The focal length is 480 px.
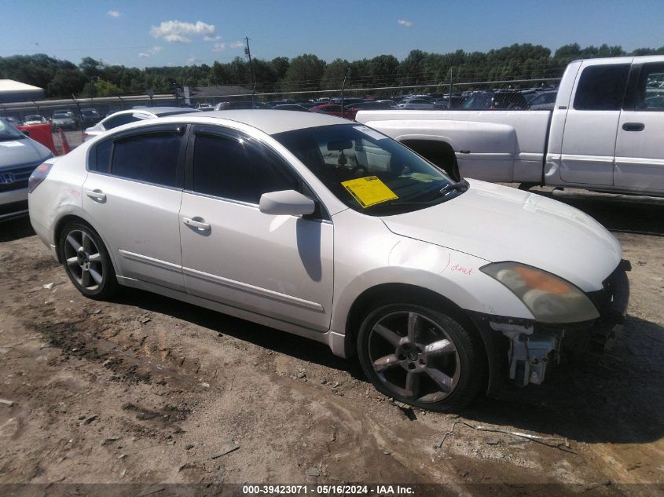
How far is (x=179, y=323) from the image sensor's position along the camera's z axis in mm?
3867

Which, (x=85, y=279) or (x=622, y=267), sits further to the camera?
(x=85, y=279)

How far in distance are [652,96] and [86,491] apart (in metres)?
6.51

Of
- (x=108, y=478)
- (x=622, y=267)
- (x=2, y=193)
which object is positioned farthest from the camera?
(x=2, y=193)

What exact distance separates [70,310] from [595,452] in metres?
3.94

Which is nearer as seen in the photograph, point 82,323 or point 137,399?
point 137,399

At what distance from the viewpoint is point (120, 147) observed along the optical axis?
151 inches

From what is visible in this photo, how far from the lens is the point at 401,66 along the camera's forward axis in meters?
36.5

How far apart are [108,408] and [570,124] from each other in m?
5.78

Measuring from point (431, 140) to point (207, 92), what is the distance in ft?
78.2

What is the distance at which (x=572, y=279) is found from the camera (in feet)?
7.89

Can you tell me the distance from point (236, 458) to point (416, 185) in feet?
6.66

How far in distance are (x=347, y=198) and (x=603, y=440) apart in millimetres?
1855

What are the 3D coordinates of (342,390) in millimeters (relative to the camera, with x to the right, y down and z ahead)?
(62, 867, 2949)

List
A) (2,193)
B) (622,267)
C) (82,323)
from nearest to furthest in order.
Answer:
(622,267) → (82,323) → (2,193)

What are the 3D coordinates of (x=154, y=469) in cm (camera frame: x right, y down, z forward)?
(-85, 106, 232)

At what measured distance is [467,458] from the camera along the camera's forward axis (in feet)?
7.74

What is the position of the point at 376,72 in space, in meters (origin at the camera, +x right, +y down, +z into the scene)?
(3.11, -12.22, 33.56)

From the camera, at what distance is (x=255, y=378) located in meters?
3.08

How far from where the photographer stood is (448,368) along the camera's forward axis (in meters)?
2.59

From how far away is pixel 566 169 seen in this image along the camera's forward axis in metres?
6.04

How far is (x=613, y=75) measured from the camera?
5770 millimetres

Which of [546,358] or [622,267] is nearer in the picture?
[546,358]
